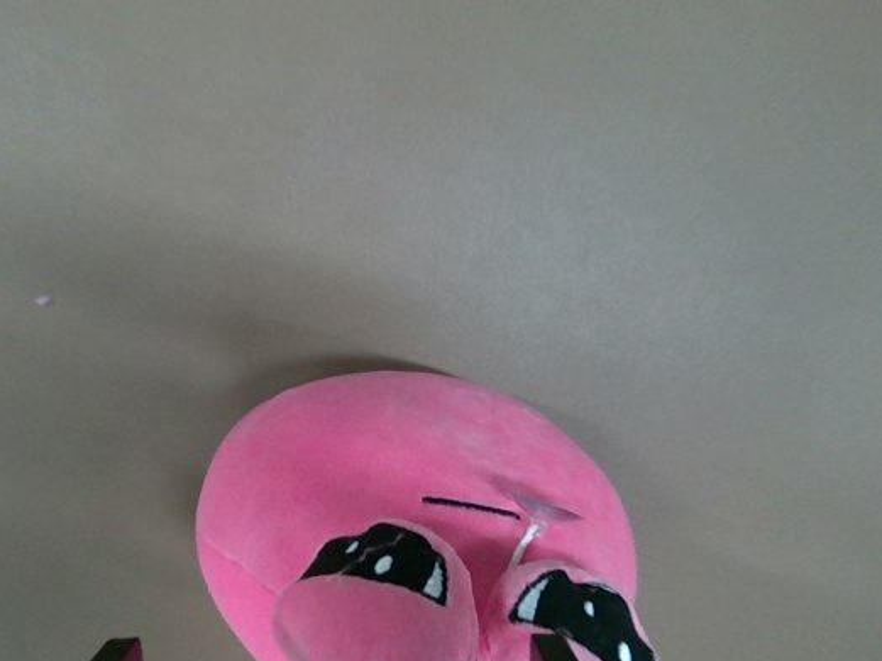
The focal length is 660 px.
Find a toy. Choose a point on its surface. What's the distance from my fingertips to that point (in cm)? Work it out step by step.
Where the fingertips would meet: at (338, 648), depth ≈ 16.4 cm
Toy: at (402, 524), depth ≈ 19.7 cm
Ahead = object depth - fingertip depth = 19.7 - 16.4 = 3.3 cm
Right of the fingertips ≈ 1.7 cm
Down from the fingertips ≈ -2.5 cm
Distance = sqrt(ahead^2 + right^2 + down^2) = sqrt(3.3^2 + 1.7^2 + (-2.5)^2) = 4.5 cm
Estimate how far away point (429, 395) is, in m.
0.261
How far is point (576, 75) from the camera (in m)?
0.303
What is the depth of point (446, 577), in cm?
17.5
